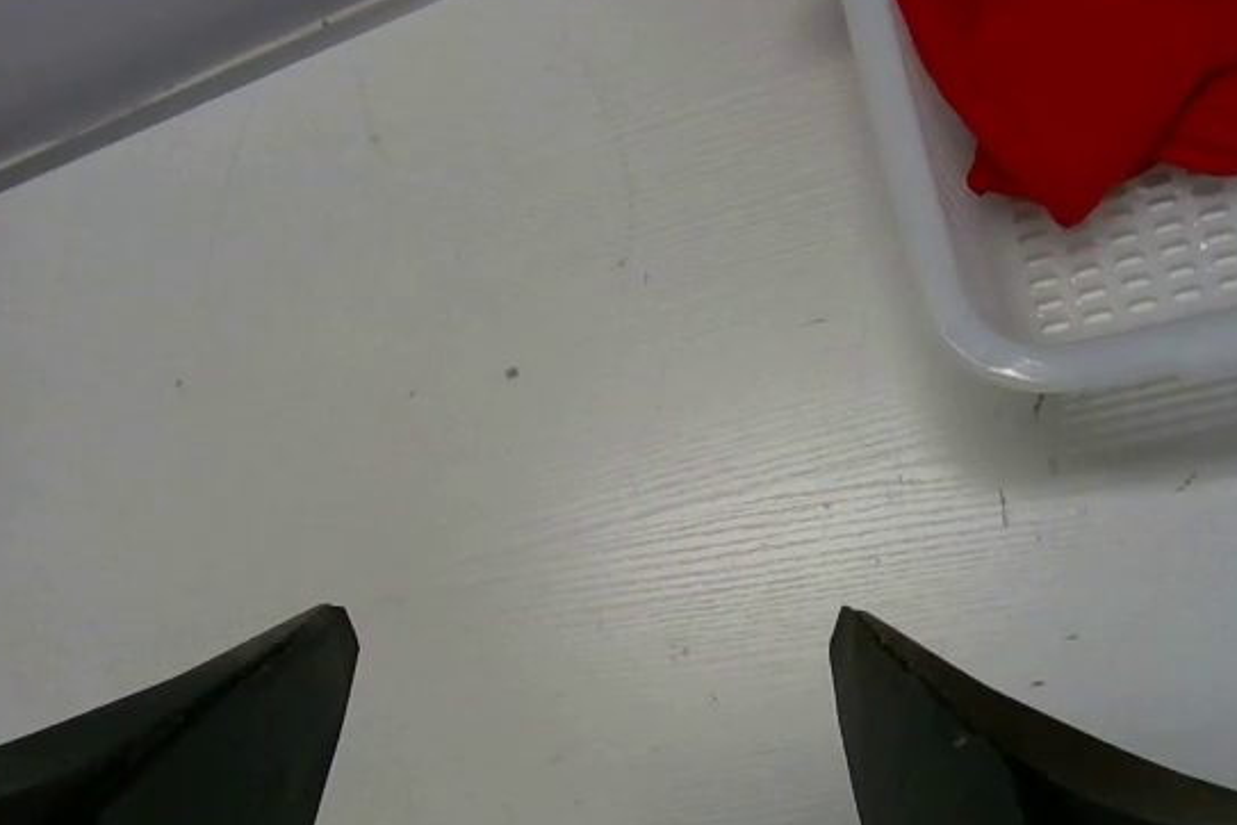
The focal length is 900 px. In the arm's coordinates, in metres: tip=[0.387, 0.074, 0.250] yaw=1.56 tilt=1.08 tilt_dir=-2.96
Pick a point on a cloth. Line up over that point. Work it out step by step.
Cloth: pixel (1087, 76)
Spot straight below the gripper: (806, 655)
Error right in the image ~ 0.115 m
Error up in the image ~ 0.207 m
Image right, in the arm's axes = (cos(yaw), sin(yaw)) = (cos(1.56), sin(1.56)) = (0.011, 1.000)
Image up, in the arm's axes = (-sin(yaw), cos(yaw)) = (-1.000, 0.011)
Move = error right * image right + error up * image up = 0.115 * (0.011, 1.000) + 0.207 * (-1.000, 0.011) = (-0.206, 0.117) m
Goal = tip + move = (0.387, 0.074) + (-0.206, 0.117) = (0.181, 0.191) m
Distance to move = sqrt((-0.206)**2 + 0.117**2) = 0.237 m
Lined up already (within 0.02 m)? 0.237 >= 0.02, so no
